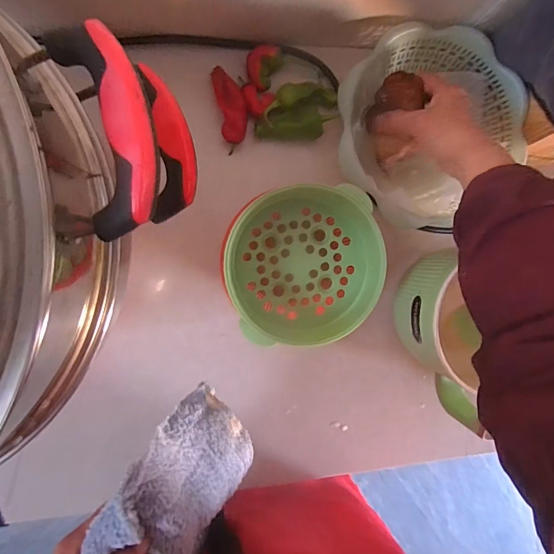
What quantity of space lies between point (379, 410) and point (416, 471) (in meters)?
1.04

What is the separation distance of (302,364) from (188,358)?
15.0cm

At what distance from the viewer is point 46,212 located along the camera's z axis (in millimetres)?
163

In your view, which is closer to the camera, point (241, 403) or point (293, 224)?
point (293, 224)

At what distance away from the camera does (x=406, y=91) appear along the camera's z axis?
16.55 inches

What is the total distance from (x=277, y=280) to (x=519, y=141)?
35.0cm

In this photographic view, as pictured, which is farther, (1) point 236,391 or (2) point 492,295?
(1) point 236,391

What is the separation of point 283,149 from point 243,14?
0.15 m

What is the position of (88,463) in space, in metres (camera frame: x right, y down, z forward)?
(-0.240, 0.239, 0.468)

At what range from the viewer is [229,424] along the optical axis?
36.4cm

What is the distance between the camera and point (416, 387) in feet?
1.70

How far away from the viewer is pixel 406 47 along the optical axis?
0.44 meters

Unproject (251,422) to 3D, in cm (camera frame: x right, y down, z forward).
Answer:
(-3.3, 19.6, 48.9)

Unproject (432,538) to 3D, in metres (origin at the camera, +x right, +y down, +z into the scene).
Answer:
(0.565, 0.951, 1.314)

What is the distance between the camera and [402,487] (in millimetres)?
1271

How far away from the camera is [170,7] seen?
392mm

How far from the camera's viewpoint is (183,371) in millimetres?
469

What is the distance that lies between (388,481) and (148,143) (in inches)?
55.06

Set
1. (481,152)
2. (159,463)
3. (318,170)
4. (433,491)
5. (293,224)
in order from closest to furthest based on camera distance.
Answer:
(159,463) < (481,152) < (293,224) < (318,170) < (433,491)

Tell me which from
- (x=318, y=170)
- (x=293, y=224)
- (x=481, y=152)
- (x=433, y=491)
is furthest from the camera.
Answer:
(x=433, y=491)

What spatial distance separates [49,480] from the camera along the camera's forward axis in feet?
1.50

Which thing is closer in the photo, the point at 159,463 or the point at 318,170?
the point at 159,463

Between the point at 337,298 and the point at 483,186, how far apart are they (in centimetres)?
19.2
